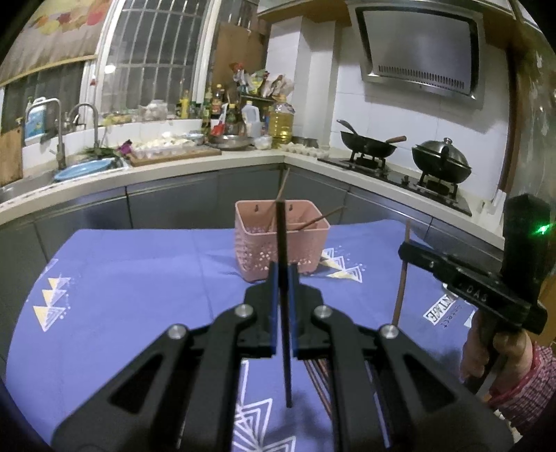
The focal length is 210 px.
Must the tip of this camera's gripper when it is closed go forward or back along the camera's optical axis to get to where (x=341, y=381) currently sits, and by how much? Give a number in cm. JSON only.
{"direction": "back", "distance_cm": 8.3}

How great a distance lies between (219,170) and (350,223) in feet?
1.941

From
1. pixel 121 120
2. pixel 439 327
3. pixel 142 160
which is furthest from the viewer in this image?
pixel 121 120

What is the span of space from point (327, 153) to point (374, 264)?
0.793 meters

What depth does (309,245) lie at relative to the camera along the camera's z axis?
38.7 cm

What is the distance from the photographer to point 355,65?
43.68 inches

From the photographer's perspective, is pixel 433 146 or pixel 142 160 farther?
pixel 433 146

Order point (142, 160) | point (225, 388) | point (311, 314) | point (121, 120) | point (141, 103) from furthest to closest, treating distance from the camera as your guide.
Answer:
point (141, 103)
point (121, 120)
point (142, 160)
point (311, 314)
point (225, 388)

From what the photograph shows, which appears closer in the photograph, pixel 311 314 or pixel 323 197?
pixel 311 314

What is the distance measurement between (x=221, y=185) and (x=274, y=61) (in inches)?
43.27

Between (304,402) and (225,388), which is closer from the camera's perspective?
(225,388)

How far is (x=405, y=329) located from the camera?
0.996ft

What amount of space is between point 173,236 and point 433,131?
4.431 ft

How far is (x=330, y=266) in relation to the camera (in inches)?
17.93

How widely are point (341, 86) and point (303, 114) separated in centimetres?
34.6

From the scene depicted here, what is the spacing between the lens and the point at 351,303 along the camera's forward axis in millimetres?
359

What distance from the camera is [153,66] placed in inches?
36.83

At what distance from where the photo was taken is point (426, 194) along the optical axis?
715mm

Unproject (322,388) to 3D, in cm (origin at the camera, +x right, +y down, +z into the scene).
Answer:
(5.3, 21.8, 21.1)

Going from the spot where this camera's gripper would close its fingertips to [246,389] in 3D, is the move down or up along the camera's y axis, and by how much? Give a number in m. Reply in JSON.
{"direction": "down", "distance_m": 0.172}

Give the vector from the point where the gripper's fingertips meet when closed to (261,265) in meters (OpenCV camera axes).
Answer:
(-0.035, 0.044, 0.236)

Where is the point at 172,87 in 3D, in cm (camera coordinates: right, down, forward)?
(-74.3, -89.7, 111.2)

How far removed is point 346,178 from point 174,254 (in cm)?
71.0

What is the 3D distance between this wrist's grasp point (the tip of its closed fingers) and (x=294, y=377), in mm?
195

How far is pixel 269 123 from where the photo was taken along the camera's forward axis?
1183mm

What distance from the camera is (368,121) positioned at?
1194 mm

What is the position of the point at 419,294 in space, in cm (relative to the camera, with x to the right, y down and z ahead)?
(30.8, 16.7, 38.9)
